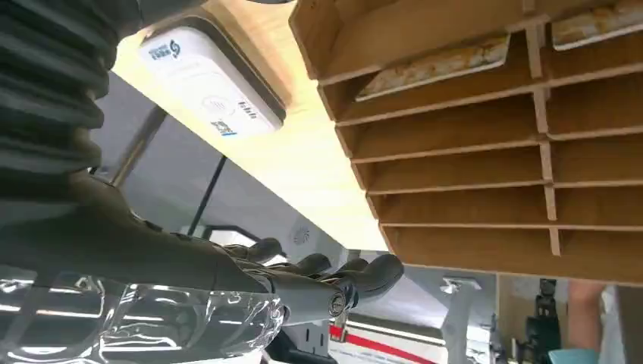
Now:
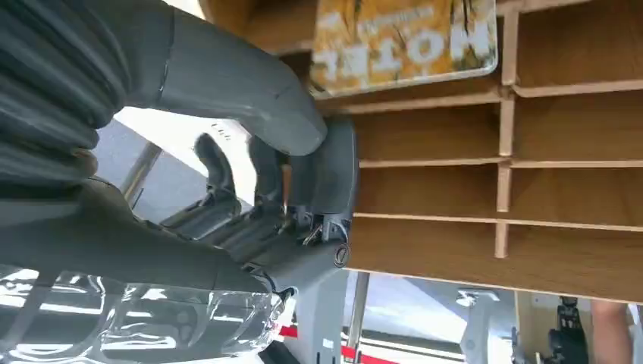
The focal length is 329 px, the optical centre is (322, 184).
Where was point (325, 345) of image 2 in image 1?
[314, 323]
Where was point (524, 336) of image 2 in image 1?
[502, 322]
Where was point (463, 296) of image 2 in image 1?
[447, 284]
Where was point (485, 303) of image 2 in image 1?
[467, 291]
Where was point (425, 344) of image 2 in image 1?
[406, 329]
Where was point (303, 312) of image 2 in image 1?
hidden
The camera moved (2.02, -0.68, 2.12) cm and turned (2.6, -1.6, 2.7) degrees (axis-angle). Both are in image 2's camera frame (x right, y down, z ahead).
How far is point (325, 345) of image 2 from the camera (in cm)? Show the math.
In image 1: (314, 323)
Lens distortion: small
With the camera's turn undone = (314, 323) rotated by (-2.6, 1.6, -2.7) degrees = (330, 341)
Parallax in x = 330 - 325 = 5 px, too small to triangulate
Depth by eye ~ 130.2 cm
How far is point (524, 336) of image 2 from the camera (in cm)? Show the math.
In image 1: (502, 322)
Lens distortion: small
With the camera's turn undone = (502, 322) rotated by (-2.6, 1.6, -2.7) degrees = (525, 333)
Parallax in y = 333 - 336 = -3 px, too small to triangulate
Depth by eye ~ 188.2 cm
